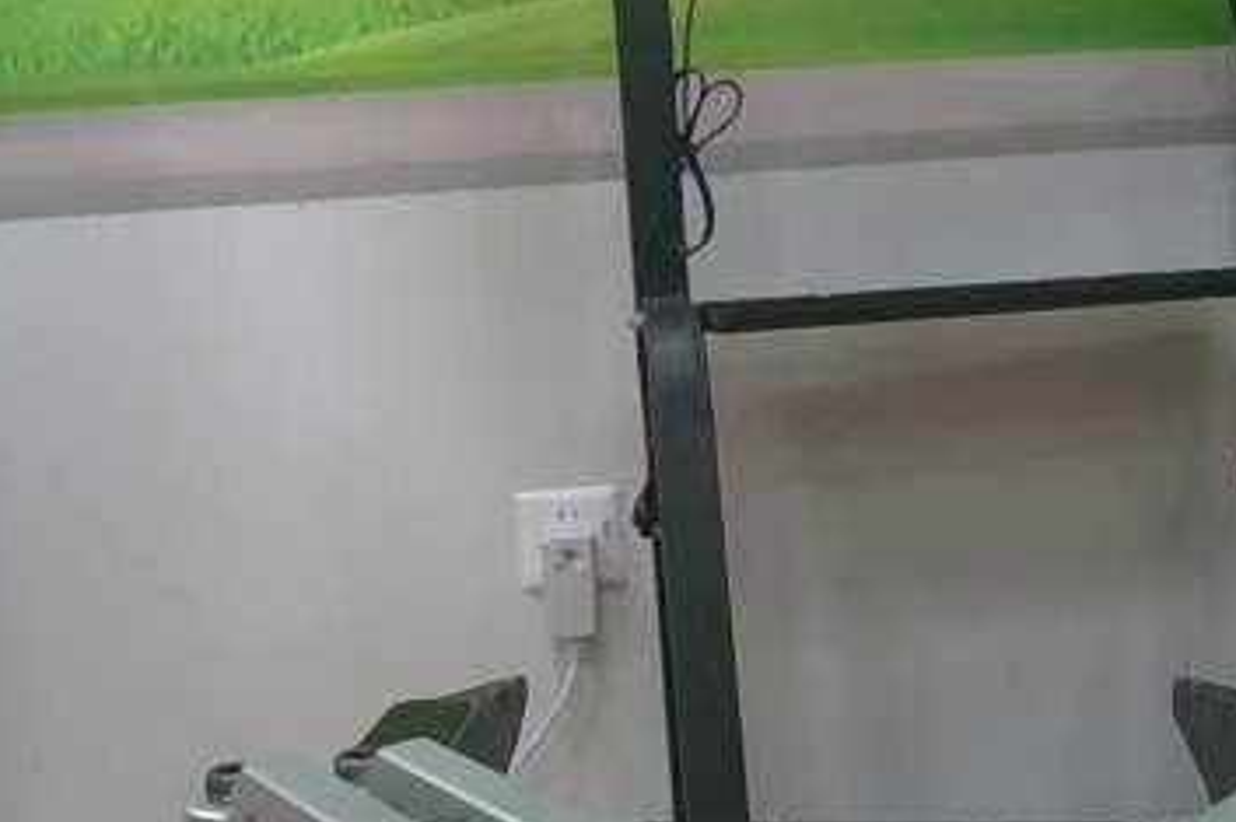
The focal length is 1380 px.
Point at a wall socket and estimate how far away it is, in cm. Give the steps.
Location: (579, 512)
Endpoints: (516, 538), (625, 538)
Span in the image = 625 − 516 = 109 px
True span ≈ 9.1 cm
Distance = focal length × true span ÷ span in the image = 1380 × 9.1 ÷ 109 = 115.2 cm
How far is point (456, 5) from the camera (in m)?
1.12
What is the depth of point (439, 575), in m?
1.16
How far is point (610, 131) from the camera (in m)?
1.15
